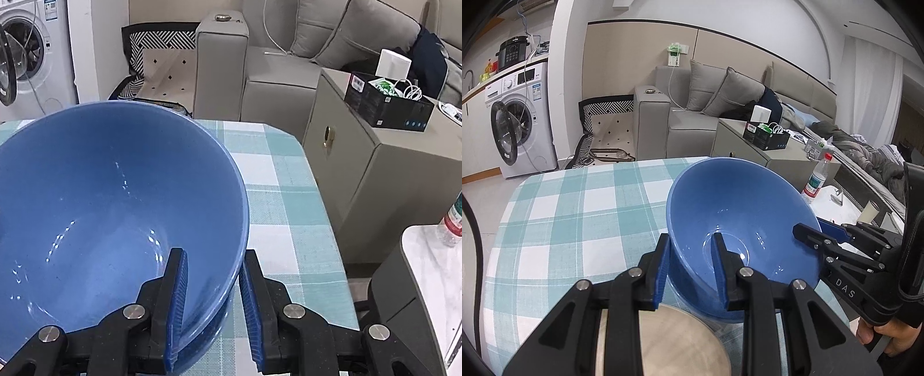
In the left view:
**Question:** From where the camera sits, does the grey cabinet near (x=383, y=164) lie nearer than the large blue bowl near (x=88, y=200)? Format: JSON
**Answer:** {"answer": false}

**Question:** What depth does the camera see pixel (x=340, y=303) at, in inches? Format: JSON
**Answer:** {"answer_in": 10.9}

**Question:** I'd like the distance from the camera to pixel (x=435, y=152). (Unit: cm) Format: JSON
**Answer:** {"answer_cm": 47.3}

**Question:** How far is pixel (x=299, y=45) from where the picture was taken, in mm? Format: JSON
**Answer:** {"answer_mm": 1318}

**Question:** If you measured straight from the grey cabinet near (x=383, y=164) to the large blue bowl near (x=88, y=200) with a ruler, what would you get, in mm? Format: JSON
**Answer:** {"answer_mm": 505}

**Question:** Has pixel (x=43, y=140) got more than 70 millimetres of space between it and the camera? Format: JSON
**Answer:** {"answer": true}

